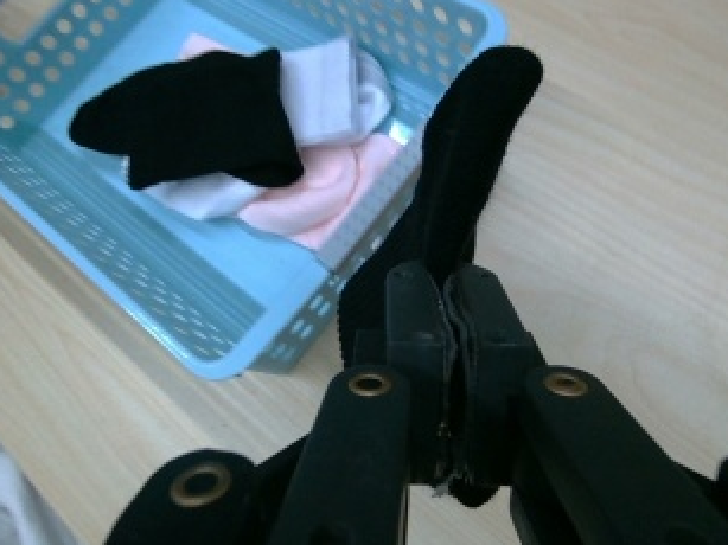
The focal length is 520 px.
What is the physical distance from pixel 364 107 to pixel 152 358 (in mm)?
196

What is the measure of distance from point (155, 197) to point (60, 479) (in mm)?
172

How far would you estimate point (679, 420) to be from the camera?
242mm

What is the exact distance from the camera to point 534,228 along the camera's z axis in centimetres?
28.5

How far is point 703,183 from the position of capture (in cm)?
27.2

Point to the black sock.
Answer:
[461,188]

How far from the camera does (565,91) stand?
1.005 ft

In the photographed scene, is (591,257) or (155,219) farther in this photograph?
(155,219)

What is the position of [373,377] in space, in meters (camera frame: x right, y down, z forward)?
(0.001, 0.015, 0.072)

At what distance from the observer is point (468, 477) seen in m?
0.08

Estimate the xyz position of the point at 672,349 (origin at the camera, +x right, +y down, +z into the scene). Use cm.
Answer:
(15.6, 3.9, 25.2)

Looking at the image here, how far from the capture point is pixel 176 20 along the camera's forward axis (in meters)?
0.39

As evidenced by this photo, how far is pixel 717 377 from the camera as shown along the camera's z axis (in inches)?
9.60

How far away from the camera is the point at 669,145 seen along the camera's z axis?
0.28 meters

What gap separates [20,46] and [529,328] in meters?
0.36

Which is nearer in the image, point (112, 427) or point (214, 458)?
point (214, 458)

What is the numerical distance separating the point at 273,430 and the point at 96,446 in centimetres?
10.7

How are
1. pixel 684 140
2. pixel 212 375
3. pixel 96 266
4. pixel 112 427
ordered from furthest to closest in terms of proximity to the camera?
pixel 112 427, pixel 684 140, pixel 96 266, pixel 212 375
